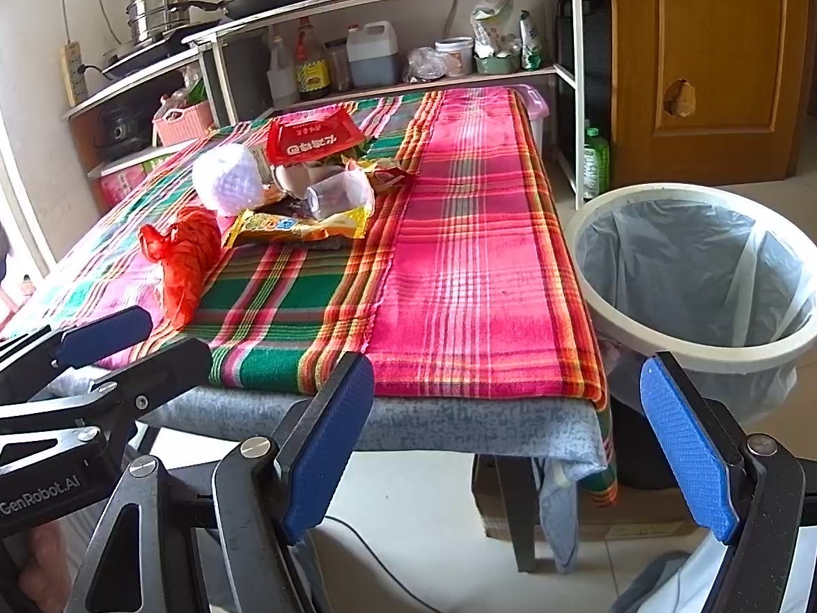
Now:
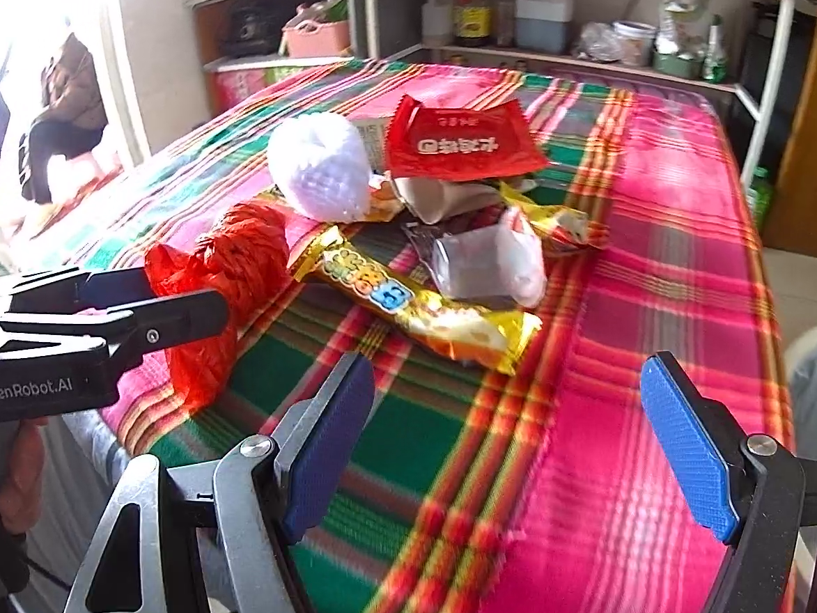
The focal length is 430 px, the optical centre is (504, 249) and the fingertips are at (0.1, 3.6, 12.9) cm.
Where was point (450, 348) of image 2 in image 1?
[325, 231]
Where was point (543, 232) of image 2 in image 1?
[369, 171]
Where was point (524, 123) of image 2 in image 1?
[352, 123]
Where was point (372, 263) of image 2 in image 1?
[273, 215]
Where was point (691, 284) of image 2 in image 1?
[479, 182]
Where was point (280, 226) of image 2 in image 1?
[213, 215]
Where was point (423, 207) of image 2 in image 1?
[298, 189]
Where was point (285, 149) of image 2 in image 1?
[204, 172]
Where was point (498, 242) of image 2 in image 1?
[342, 179]
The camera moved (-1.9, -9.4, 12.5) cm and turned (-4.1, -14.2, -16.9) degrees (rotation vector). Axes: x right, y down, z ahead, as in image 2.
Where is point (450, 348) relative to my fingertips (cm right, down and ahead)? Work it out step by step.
Same point in image 1: (325, 231)
Lens distortion: small
Corrected for the turn = (325, 231) rotated by (4.1, 14.2, 16.9) degrees = (454, 169)
Disparity in y = 169 - 348 = -179 px
Pixels from centre = 169 - 249 = -80 px
Depth = (focal length × move down - pixels from centre × move ahead) / disparity = (430 × (-9.4) - (-80) × 12.5) / (-179) = (-4042 - (-1000)) / (-179) = -3042 / (-179) = 17.0 cm
Right of the camera = (x - centre x) × depth / focal length = (450 - 504) × 17.0 / 430 = -2.1 cm
Down from the camera = (y - centre y) × depth / focal length = (348 - 249) × 17.0 / 430 = 3.9 cm
Offset = (right, down, depth) - fingertips = (-2.1, 3.9, 17.0) - (0.1, 3.6, 12.9) = (-2.2, 0.3, 4.1) cm
Between the fingers? no
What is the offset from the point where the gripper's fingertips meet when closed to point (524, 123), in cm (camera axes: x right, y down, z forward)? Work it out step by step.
Same point in image 1: (352, 123)
Lens distortion: too large to triangulate
Depth ≈ 26.9 cm
Right of the camera ≈ 1.3 cm
Down from the camera ≈ -8.1 cm
Offset = (right, down, depth) - fingertips = (1.3, -8.1, 26.9) - (0.1, 3.6, 12.9) = (1.2, -11.7, 14.0) cm
Between the fingers? no
